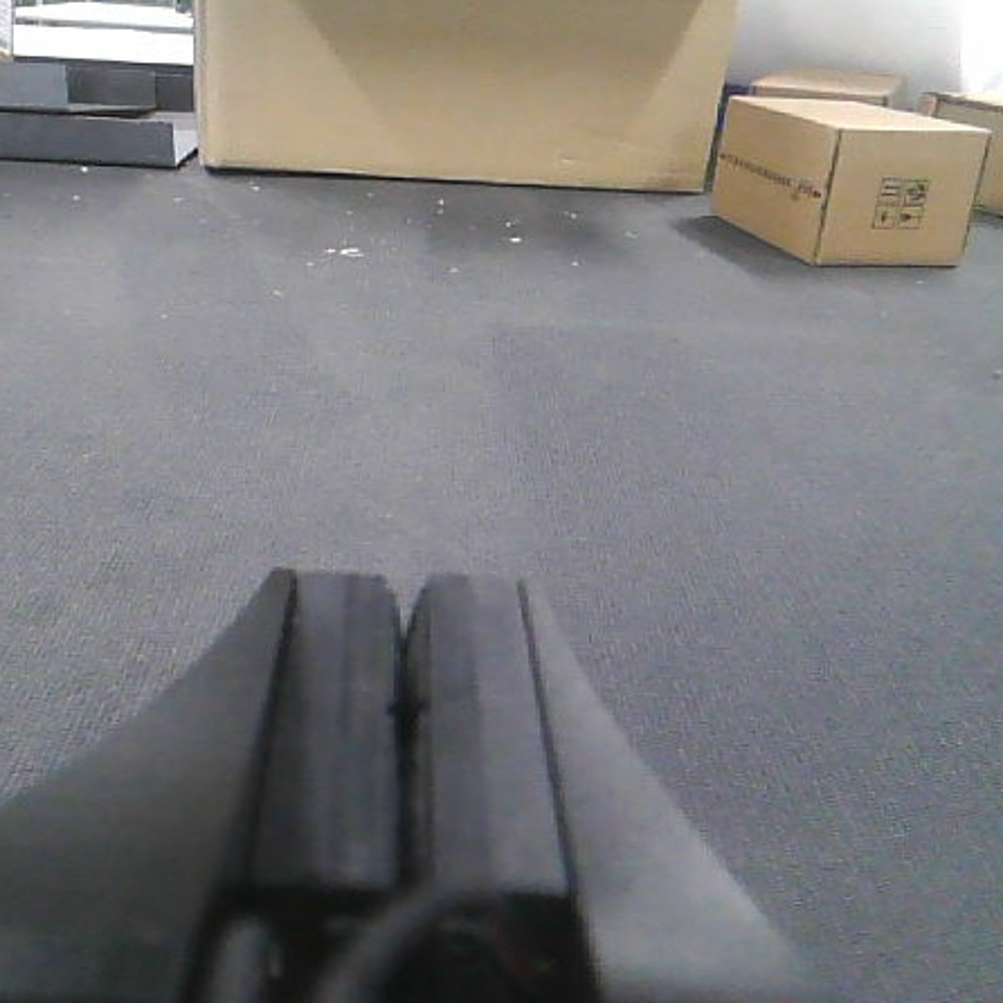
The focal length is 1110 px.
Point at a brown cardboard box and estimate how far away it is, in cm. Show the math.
Location: (844, 183)
Edge pixels: (717, 159), (971, 208)
Size in pixels = sqrt((971 - 717)^2 + (208 - 159)^2) = 259 px
Real size ≈ 18.9 cm
Distance = focal length * real size / size in pixels = 1110 * 18.9 / 259 = 81.0 cm
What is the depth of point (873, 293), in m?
0.726
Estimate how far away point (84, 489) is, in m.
0.420
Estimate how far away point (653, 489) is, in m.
0.451
